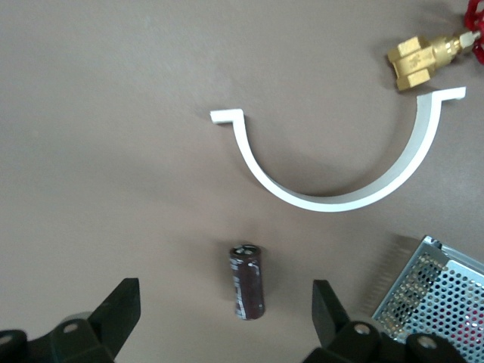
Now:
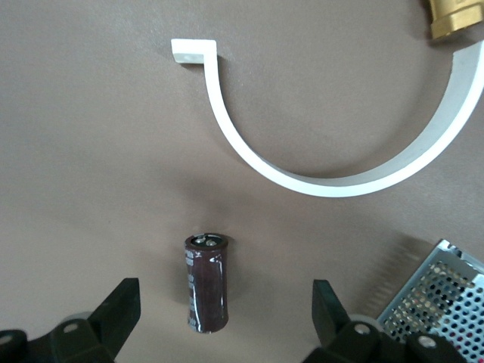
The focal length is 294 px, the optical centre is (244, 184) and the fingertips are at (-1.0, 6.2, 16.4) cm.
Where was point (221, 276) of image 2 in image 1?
[258, 277]
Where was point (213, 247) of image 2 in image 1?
[250, 255]
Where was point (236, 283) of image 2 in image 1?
[270, 280]
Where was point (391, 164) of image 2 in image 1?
[378, 183]
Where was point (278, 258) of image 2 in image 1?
[300, 259]
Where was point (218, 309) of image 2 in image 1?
[257, 301]
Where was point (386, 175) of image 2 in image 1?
[374, 192]
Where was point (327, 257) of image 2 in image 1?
[337, 256]
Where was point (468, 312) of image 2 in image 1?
[445, 289]
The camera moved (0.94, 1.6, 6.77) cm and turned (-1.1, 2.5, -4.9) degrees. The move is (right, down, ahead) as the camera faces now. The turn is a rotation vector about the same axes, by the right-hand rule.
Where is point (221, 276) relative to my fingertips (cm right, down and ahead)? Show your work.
In image 1: (258, 277)
Lens distortion: small
Without the rotation = (258, 277) rotated by (1.1, -2.5, 4.9) degrees = (237, 271)
Disparity in x = 237 - 221 = 16 px
Pixels from centre = 237 - 244 = -7 px
Depth = (focal length × move right - pixels from centre × move ahead) / disparity = (294 × 0.94 - (-7) × 6.77) / 16 = (276.36 - (-47.39)) / 16 = 323.75 / 16 = 20.2 cm
Right of the camera = (x - centre x) × depth / focal length = (221 - 244) × 20.2 / 294 = -1.6 cm
Down from the camera = (y - centre y) × depth / focal length = (276 - 184) × 20.2 / 294 = 6.3 cm
From the fingertips = (right, down, depth) - fingertips = (-1.6, 6.3, 20.2) - (-1.0, 6.2, 16.4) = (-0.6, 0.1, 3.8) cm
Between the fingers? no
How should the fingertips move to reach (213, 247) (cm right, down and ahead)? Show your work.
In image 1: (250, 255)
Lens distortion: small
Without the rotation = (250, 255) rotated by (1.1, -2.5, 4.9) degrees = (231, 249)
Disparity in x = 231 - 213 = 18 px
Pixels from centre = 231 - 244 = -13 px
Depth = (focal length × move right - pixels from centre × move ahead) / disparity = (294 × 0.94 - (-13) × 6.77) / 18 = (276.36 - (-88.01)) / 18 = 364.37 / 18 = 20.2 cm
Right of the camera = (x - centre x) × depth / focal length = (213 - 244) × 20.2 / 294 = -2.1 cm
Down from the camera = (y - centre y) × depth / focal length = (247 - 184) × 20.2 / 294 = 4.3 cm
From the fingertips = (right, down, depth) - fingertips = (-2.1, 4.3, 20.2) - (-1.0, 6.2, 16.4) = (-1.1, -1.9, 3.8) cm
Between the fingers? no
